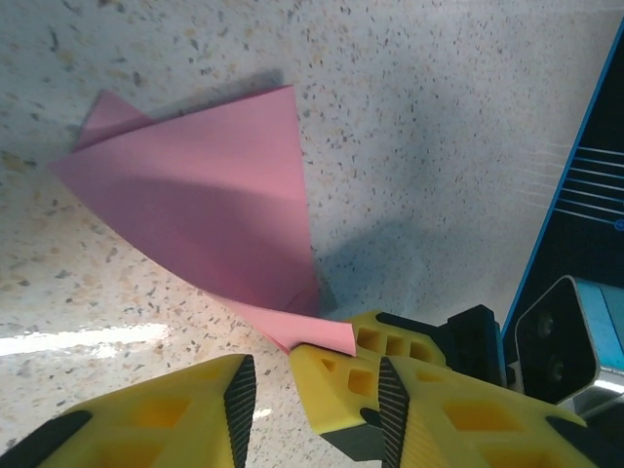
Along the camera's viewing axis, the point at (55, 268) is 10 centimetres out.
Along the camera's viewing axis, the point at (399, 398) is 7 centimetres out.
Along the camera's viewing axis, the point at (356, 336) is 17 centimetres out.
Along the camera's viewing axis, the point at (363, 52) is 17 centimetres out.
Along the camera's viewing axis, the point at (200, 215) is 13 centimetres out.
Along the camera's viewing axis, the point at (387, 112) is 20 centimetres out.
